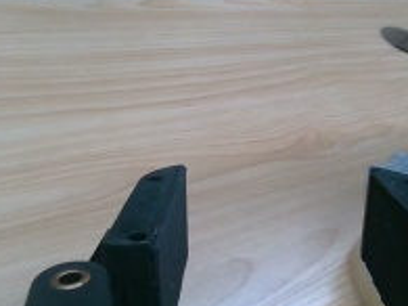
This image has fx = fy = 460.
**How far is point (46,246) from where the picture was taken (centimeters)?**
Depth: 18.2 centimeters.

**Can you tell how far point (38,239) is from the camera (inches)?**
The depth is 7.2 inches.

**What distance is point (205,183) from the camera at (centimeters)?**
Roughly 22.4 centimeters from the viewpoint.

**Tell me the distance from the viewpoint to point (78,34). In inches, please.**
I'd estimate 11.7 inches.

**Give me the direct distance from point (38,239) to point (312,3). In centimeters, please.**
Looks like 32.9 centimeters.

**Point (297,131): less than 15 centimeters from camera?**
No.

